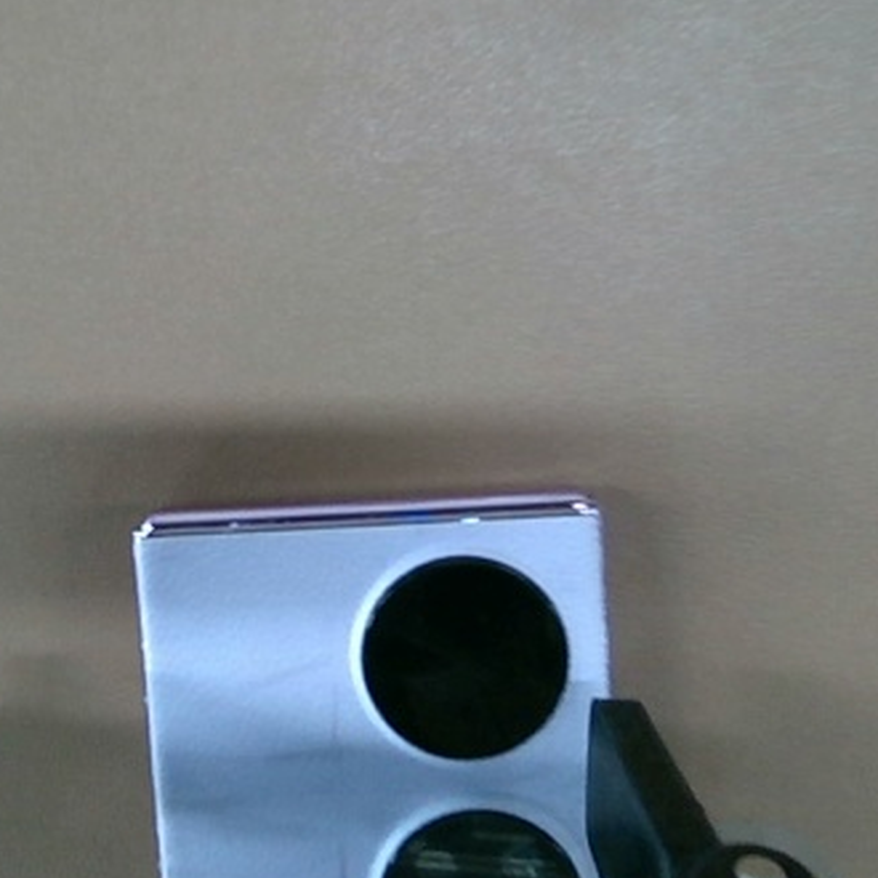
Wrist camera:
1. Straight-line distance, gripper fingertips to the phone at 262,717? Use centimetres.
Close to 0.5 cm.
